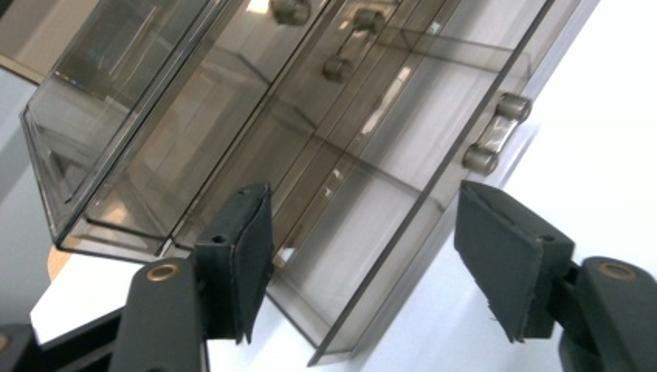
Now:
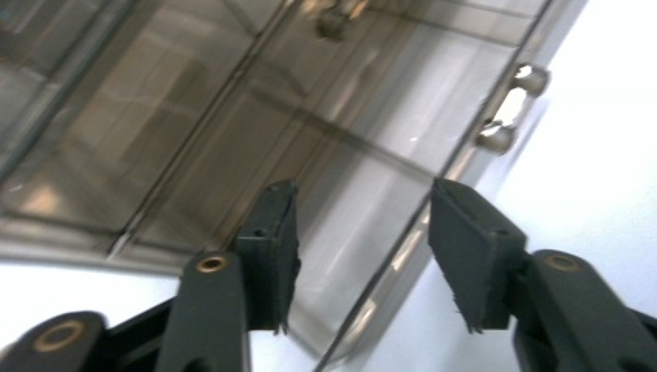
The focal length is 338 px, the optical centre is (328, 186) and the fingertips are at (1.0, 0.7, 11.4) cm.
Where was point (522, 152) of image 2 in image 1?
[512, 174]
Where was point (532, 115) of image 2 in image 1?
[519, 140]
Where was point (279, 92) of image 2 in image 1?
[295, 122]
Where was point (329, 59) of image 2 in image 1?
[336, 95]
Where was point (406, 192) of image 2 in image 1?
[407, 210]
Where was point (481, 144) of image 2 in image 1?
[468, 166]
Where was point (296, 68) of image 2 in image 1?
[305, 105]
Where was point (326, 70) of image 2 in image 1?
[334, 104]
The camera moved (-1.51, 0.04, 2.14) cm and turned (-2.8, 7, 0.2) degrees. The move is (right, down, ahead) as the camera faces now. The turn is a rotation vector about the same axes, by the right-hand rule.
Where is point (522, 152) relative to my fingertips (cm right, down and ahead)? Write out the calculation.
Same point in image 1: (512, 174)
Lens distortion: small
With the camera's turn undone = (512, 174) rotated by (2.8, -7, -0.2) degrees = (462, 158)
Disparity in x = 462 - 522 = -60 px
Pixels from centre = 462 - 328 = 134 px
Depth = (focal length * move right - pixels from centre * move ahead) / disparity = (338 * (-1.51) - 134 * 2.14) / (-60) = (-510.38 - 286.76) / (-60) = -797.14 / (-60) = 13.3 cm
Right of the camera = (x - centre x) * depth / focal length = (522 - 328) * 13.3 / 338 = 7.6 cm
Down from the camera = (y - centre y) * depth / focal length = (152 - 186) * 13.3 / 338 = -1.3 cm
From the fingertips = (right, down, depth) - fingertips = (7.6, -1.3, 13.3) - (1.0, 0.7, 11.4) = (6.6, -2.0, 1.9) cm
Is that point where the fingertips would close? no
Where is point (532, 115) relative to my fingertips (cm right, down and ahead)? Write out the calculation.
Same point in image 1: (519, 140)
Lens distortion: small
With the camera's turn undone = (519, 140) rotated by (2.8, -7, -0.2) degrees = (469, 126)
Disparity in x = 469 - 532 = -63 px
Pixels from centre = 469 - 328 = 141 px
Depth = (focal length * move right - pixels from centre * move ahead) / disparity = (338 * (-1.51) - 141 * 2.14) / (-63) = (-510.38 - 301.74) / (-63) = -812.12 / (-63) = 12.9 cm
Right of the camera = (x - centre x) * depth / focal length = (532 - 328) * 12.9 / 338 = 7.8 cm
Down from the camera = (y - centre y) * depth / focal length = (115 - 186) * 12.9 / 338 = -2.7 cm
From the fingertips = (right, down, depth) - fingertips = (7.8, -2.7, 12.9) - (1.0, 0.7, 11.4) = (6.8, -3.4, 1.5) cm
Is that point where the fingertips would close? no
